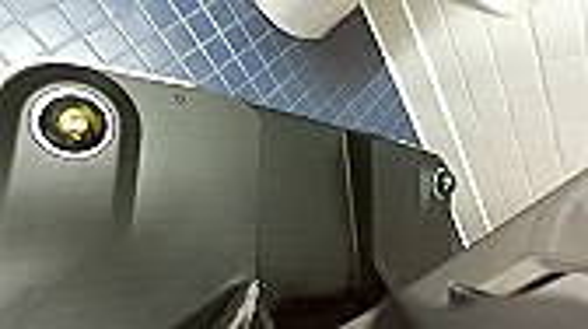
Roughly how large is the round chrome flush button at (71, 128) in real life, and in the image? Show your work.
Actual size: about 5.3 cm
Edges: (71, 85), (71, 155)
Apparent size = 155 - 85 = 70 px
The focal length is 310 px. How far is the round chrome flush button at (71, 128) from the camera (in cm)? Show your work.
Distance from the camera = focal length * actual size / apparent size = 310 * 5.3 / 70 = 23.5 cm
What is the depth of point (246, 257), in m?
0.317
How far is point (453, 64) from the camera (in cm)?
80.6
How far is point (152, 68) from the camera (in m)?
0.534
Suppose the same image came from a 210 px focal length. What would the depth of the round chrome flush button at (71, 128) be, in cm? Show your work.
Distance from the camera = focal length * actual size / apparent size = 210 * 5.3 / 70 = 15.9 cm
